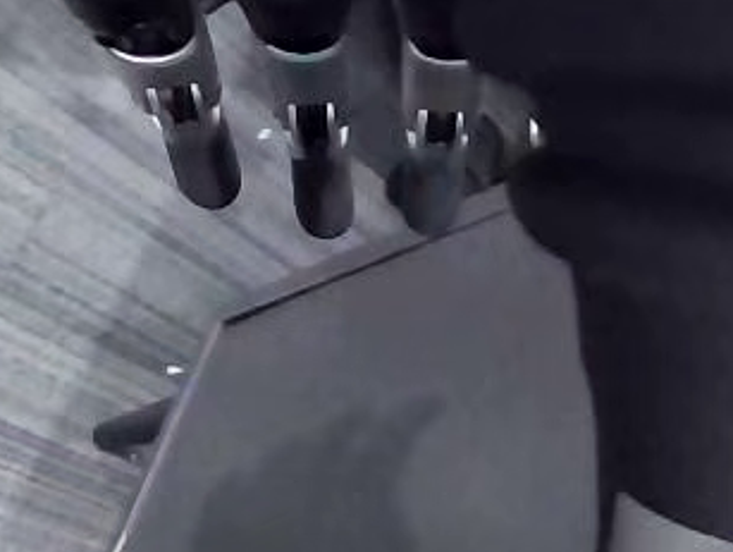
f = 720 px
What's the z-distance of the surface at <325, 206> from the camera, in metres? The surface at <325, 206> sits about 0.189 m away.
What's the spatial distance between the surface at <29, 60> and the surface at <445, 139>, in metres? About 0.663 m apart.
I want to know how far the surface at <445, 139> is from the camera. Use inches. About 6.2 in.
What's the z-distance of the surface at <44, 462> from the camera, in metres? Looks like 0.652 m.
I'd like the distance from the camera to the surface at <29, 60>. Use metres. 0.716 m from the camera.
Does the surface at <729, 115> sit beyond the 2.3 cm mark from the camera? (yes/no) Yes.
